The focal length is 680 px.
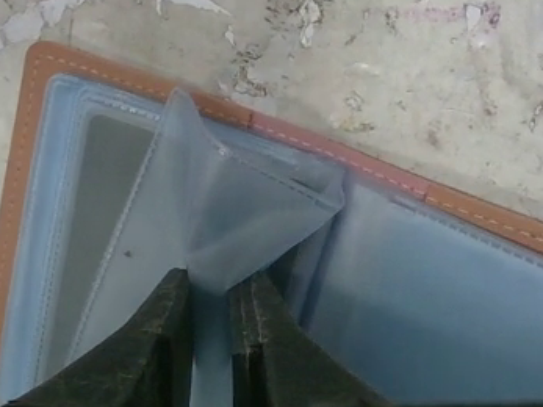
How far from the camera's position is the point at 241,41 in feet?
0.49

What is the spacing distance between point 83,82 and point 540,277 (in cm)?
11.0

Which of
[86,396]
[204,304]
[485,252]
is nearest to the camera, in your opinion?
[86,396]

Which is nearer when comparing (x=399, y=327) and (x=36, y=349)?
(x=399, y=327)

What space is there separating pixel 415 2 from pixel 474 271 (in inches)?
2.18

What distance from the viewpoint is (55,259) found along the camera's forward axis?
174mm

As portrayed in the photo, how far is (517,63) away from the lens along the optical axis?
133mm

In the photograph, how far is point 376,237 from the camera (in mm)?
145

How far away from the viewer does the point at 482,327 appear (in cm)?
14.0

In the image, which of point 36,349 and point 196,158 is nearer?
point 196,158

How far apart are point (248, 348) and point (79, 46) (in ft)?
0.32

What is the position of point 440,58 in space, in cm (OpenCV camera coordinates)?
(3.4, -2.9, 13.7)

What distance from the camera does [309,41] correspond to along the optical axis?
14.6 centimetres

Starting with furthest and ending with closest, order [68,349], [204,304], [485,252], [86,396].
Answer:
[68,349]
[204,304]
[485,252]
[86,396]

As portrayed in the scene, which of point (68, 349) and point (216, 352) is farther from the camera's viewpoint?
point (68, 349)

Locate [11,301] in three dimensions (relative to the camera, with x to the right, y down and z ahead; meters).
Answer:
(-0.071, 0.027, 0.183)

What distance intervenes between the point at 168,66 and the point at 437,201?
69mm

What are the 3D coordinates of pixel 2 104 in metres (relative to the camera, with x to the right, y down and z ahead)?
(-0.072, -0.026, 0.177)

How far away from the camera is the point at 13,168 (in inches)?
7.04

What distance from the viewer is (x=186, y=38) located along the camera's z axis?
15.5 cm

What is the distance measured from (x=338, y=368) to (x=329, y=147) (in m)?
0.06

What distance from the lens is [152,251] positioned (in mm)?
160

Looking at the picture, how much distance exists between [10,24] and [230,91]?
0.06 meters
